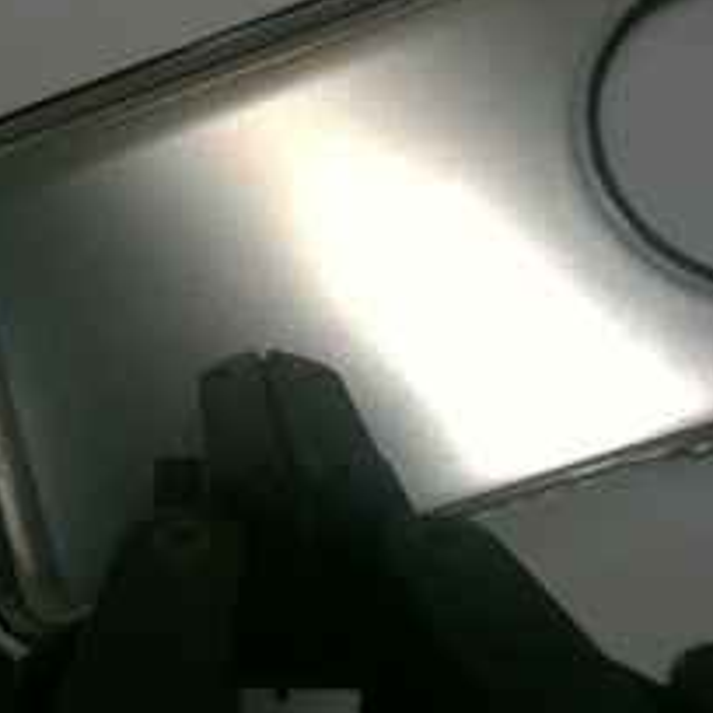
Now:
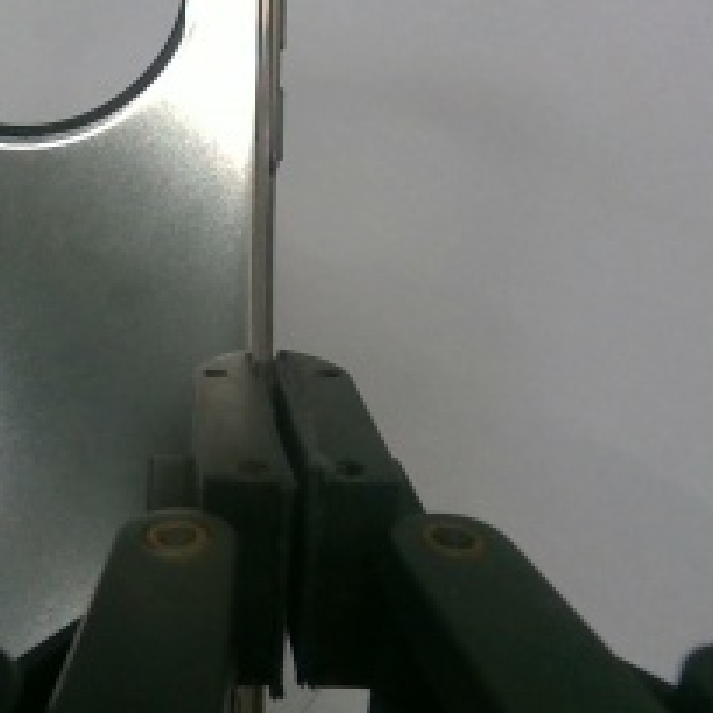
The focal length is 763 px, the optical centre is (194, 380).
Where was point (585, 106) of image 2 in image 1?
out of view
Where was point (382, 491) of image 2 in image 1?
on the gripper
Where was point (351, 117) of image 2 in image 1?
out of view
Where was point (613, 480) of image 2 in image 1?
out of view
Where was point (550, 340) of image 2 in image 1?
out of view
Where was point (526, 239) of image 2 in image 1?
out of view
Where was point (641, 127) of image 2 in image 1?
out of view
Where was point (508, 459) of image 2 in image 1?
out of view
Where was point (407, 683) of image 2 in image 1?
on the gripper
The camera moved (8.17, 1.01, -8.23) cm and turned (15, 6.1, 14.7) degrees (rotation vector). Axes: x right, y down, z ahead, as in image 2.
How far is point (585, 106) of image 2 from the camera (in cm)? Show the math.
Match in image 1: out of view, so can't triangulate
Depth by eye ≈ 21.3 cm
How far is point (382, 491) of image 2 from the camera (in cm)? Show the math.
Match in image 1: it moves with the camera, so can't triangulate
Depth by eye ≈ 7.5 cm
